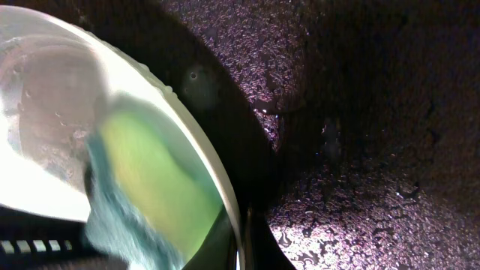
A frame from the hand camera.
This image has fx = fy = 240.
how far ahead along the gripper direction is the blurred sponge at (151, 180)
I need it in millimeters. 22mm
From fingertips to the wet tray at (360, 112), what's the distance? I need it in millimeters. 60mm
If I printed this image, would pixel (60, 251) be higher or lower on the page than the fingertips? lower
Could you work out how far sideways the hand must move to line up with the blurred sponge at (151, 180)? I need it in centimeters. 4cm left
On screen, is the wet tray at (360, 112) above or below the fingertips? above
